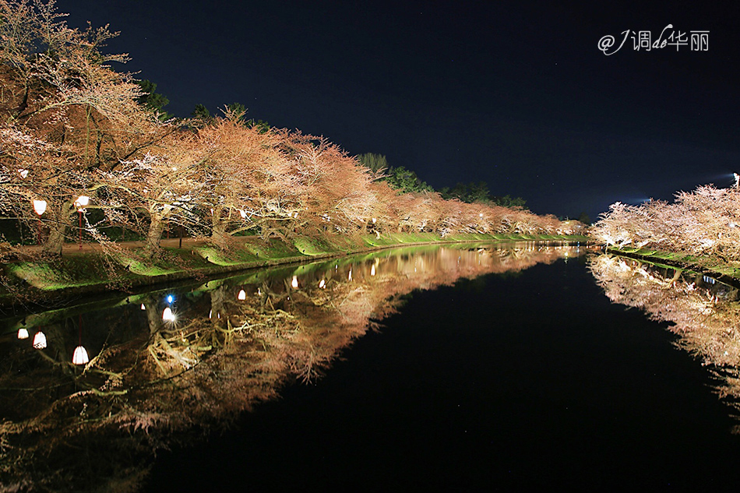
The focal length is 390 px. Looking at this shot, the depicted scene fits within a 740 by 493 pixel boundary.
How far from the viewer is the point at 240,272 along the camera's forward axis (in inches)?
755

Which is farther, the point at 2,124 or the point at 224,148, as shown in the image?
the point at 224,148

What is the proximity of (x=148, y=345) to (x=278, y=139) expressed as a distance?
21.7m

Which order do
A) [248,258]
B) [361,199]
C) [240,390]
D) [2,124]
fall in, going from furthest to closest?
[361,199]
[248,258]
[2,124]
[240,390]

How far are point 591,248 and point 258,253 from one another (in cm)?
5046

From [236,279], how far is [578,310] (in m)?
13.2

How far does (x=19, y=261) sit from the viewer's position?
1145cm

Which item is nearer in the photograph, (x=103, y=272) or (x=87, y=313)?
(x=87, y=313)

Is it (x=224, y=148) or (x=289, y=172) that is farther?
(x=289, y=172)

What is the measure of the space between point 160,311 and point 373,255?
23847mm

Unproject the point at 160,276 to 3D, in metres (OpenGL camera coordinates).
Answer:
(-8.14, -1.18, -15.01)

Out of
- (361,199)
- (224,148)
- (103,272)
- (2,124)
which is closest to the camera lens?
(2,124)

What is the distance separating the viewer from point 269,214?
21344 millimetres

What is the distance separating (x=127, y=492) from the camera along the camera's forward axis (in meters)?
3.47

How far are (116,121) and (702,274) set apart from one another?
31.0 m

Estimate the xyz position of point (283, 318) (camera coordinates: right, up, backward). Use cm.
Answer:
(-220, -183, -987)

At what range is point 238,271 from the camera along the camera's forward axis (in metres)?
19.3

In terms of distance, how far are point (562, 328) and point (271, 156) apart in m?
18.2

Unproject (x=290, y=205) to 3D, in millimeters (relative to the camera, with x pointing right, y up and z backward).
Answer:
(-5239, 2709, -25297)

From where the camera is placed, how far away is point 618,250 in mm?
44719

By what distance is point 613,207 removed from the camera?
49281mm

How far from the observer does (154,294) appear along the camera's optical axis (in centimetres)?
1290

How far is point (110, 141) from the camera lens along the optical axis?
14875 millimetres
